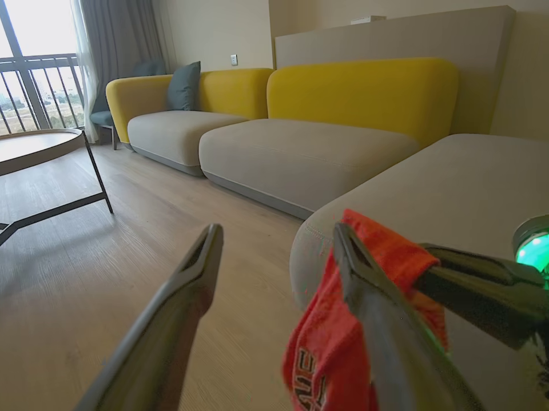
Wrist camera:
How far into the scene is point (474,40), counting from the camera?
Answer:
about 122.3 centimeters
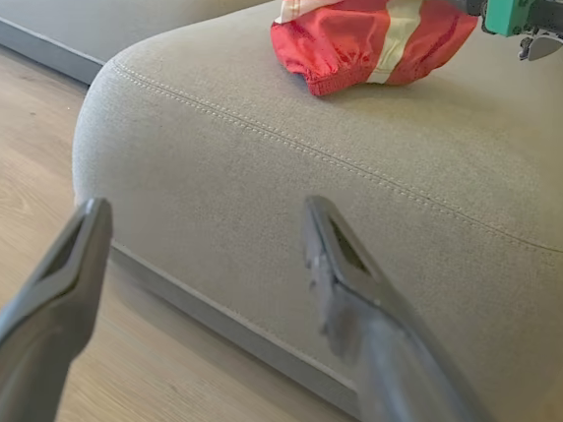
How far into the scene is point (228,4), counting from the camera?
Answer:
about 89.0 centimeters
